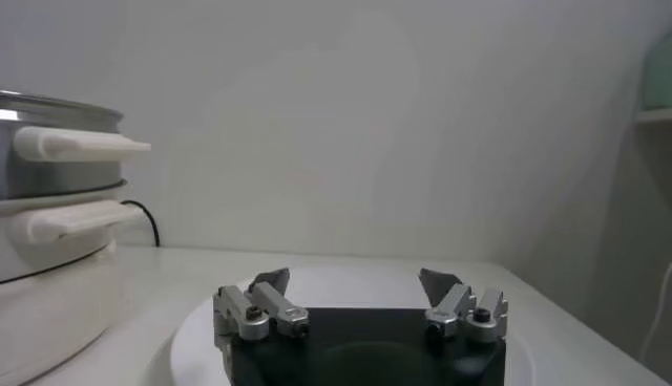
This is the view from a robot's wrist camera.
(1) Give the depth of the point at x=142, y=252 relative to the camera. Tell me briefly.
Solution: The point at x=142, y=252 sits 61 centimetres from the camera.
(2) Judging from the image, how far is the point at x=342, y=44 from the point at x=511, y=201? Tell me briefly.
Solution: From the point at x=342, y=44 to the point at x=511, y=201 it is 43 centimetres.
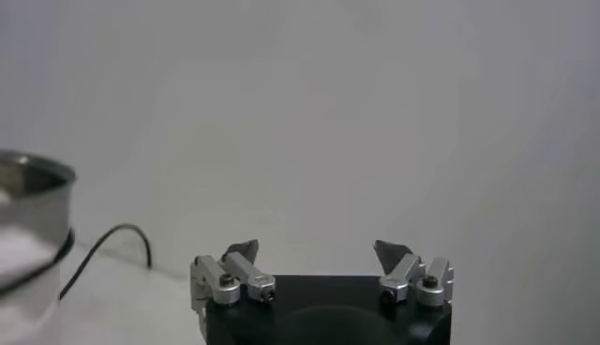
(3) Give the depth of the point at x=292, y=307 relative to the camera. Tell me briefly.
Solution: The point at x=292, y=307 sits 14 centimetres from the camera.
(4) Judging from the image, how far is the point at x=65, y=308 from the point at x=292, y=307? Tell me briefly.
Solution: From the point at x=65, y=308 to the point at x=292, y=307 it is 49 centimetres.
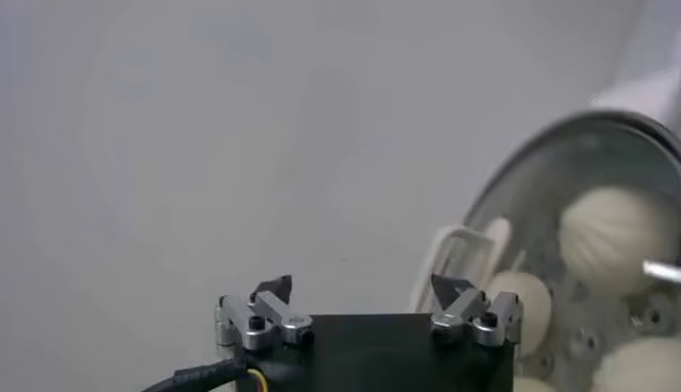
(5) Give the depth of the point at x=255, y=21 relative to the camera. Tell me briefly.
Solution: The point at x=255, y=21 sits 57 centimetres from the camera.
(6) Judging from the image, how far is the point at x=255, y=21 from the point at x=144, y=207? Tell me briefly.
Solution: From the point at x=255, y=21 to the point at x=144, y=207 it is 35 centimetres.
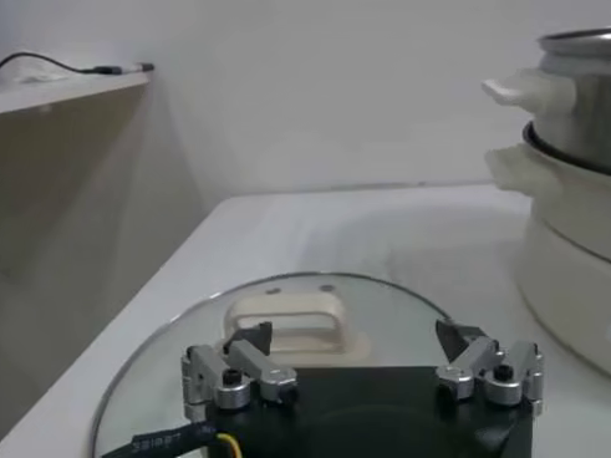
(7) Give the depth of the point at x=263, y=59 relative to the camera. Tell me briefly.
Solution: The point at x=263, y=59 sits 62 centimetres from the camera.
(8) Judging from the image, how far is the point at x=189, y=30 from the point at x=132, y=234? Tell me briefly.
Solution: From the point at x=189, y=30 to the point at x=132, y=234 it is 38 centimetres.
